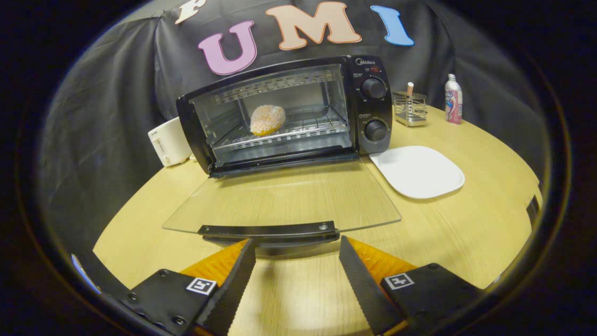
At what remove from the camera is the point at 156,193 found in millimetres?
333

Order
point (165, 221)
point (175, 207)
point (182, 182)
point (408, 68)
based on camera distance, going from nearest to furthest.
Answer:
point (165, 221)
point (175, 207)
point (182, 182)
point (408, 68)

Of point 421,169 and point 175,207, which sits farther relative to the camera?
point 175,207

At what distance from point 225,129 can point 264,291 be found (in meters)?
0.353

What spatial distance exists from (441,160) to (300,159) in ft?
0.851

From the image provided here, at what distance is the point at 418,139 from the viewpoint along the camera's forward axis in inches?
13.66

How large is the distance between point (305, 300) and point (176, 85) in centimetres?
101.5

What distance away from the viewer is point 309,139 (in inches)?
12.13

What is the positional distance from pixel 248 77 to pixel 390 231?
0.292 meters

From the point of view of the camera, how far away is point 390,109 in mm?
234

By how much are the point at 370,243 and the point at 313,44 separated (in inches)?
30.64

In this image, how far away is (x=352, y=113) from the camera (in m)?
0.246

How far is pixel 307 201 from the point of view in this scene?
0.230m

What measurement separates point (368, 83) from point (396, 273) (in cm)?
25.4

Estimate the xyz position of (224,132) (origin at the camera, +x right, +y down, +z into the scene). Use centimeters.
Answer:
(-16.1, -9.0, 34.7)

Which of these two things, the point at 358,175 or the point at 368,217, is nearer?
the point at 368,217

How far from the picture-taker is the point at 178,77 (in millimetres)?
599

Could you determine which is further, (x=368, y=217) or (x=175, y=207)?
(x=175, y=207)

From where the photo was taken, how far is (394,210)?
0.184 metres

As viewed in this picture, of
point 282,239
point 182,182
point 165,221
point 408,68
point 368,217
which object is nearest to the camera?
point 282,239

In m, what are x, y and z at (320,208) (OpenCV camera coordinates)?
(0.028, 0.058, 0.213)

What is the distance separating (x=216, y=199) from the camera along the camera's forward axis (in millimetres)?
267

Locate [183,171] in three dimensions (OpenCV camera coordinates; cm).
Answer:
(-33.1, 0.9, 42.5)
